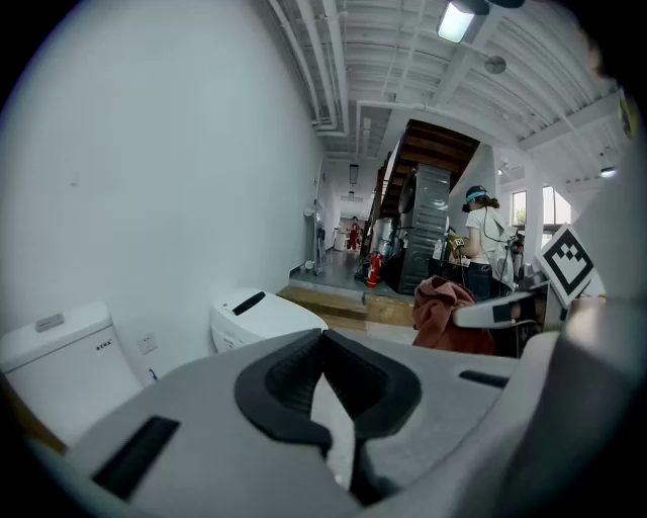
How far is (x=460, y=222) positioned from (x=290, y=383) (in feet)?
11.339

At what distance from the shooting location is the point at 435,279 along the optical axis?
0.186m

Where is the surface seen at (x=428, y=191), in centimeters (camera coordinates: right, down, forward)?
(135.3, -83.5, 163.5)

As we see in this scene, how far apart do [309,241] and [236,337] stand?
223.3 cm

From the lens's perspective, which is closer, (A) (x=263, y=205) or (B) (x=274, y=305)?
(B) (x=274, y=305)

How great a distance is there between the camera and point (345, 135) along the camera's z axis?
2001 mm

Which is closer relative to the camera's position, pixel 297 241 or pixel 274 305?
pixel 274 305

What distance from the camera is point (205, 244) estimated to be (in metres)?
0.684

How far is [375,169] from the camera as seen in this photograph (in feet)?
10.902

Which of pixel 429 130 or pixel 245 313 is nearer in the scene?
pixel 245 313

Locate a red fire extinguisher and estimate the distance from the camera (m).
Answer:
[373,270], 1.978 m

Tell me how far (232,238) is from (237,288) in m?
0.359

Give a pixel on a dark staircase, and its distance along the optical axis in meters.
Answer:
(431, 153), 1.905 meters

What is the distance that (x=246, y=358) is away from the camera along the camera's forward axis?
6.5 centimetres

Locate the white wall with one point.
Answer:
(153, 153)

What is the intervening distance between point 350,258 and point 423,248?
6.959 feet

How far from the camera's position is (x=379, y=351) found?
7.2 centimetres

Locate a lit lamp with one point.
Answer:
(455, 21)

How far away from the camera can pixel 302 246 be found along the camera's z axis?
239.9 centimetres

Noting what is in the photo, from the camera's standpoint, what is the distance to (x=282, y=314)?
817 millimetres

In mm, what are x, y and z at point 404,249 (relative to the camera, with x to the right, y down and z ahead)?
(1053, -96, 1805)
